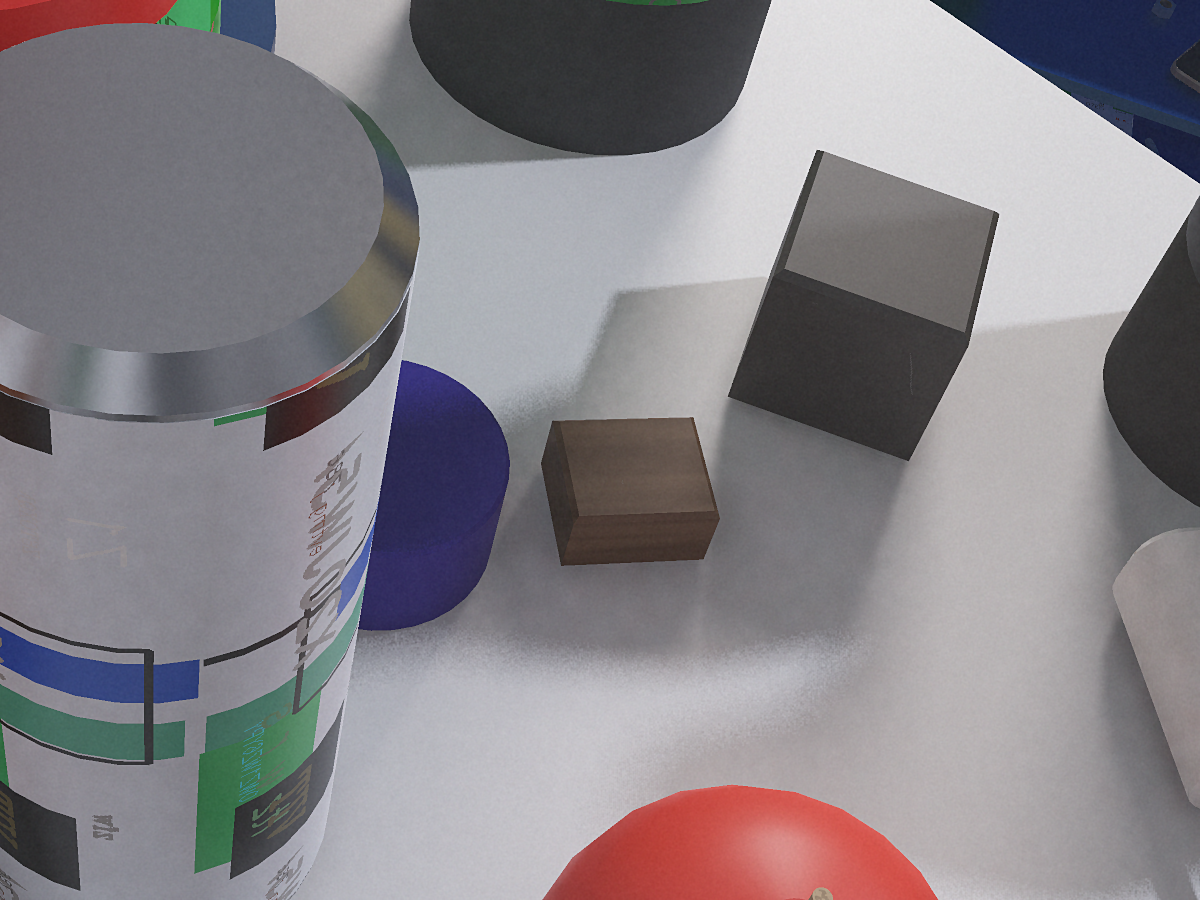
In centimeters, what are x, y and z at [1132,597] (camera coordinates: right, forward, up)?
(9.4, 33.2, -2.6)

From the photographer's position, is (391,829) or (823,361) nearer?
(391,829)

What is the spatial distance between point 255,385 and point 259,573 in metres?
0.030

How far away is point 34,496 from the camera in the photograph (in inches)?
7.10

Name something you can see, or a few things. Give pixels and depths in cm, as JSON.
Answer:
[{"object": "cube", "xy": [866, 306], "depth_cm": 33.1}]

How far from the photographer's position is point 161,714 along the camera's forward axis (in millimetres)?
211

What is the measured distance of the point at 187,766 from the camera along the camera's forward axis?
223 mm

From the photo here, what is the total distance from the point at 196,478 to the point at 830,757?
16.3 cm

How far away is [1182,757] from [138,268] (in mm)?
211

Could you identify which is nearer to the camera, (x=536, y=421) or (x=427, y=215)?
(x=536, y=421)

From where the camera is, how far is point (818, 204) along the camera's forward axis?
0.343 metres

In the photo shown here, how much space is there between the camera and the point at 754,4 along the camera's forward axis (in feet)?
1.251

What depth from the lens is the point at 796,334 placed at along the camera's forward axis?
0.340m

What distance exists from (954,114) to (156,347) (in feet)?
0.950

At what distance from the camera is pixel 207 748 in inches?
8.69

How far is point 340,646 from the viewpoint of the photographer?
9.01 inches

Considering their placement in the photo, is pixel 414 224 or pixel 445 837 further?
pixel 445 837

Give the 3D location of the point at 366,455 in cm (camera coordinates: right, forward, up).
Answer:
(-2.5, 19.8, -0.1)
